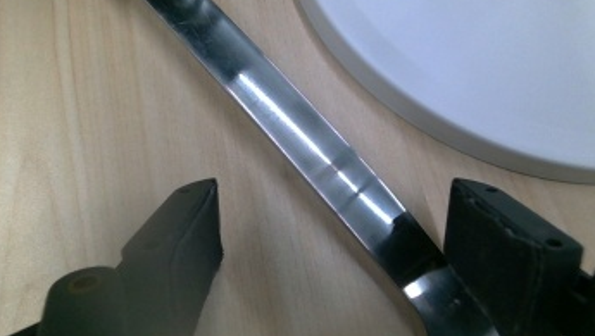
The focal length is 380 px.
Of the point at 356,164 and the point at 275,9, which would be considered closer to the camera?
the point at 356,164

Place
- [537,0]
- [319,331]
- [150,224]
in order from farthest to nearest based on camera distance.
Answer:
[537,0]
[319,331]
[150,224]

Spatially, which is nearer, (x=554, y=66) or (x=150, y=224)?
(x=150, y=224)

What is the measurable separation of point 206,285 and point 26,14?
123 mm

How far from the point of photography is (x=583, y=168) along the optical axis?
110mm

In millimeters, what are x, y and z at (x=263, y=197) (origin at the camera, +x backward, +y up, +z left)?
(-117, -9, 11)

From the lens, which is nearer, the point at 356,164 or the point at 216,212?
the point at 216,212

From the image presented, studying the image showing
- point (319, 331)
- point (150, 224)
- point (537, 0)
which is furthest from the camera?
point (537, 0)

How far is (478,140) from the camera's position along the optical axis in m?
0.11

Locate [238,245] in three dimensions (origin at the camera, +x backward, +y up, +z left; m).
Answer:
(-0.112, -0.023, 0.018)

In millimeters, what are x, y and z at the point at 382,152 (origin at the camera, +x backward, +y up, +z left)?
(-122, 5, -27)

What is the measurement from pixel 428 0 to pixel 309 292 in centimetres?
10.4

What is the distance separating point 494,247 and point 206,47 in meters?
0.10

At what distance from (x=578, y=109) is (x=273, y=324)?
11.4 centimetres

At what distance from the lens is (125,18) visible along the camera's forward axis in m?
0.14

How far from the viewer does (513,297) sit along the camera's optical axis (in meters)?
0.07

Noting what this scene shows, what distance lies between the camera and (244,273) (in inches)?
4.31

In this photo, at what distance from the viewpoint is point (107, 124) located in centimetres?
12.3

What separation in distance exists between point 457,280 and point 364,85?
0.07 meters

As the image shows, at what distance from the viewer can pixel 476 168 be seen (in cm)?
12.1

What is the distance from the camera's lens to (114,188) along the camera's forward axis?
11.6 centimetres

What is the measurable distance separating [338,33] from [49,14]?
0.339 feet

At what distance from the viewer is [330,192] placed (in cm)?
11.2
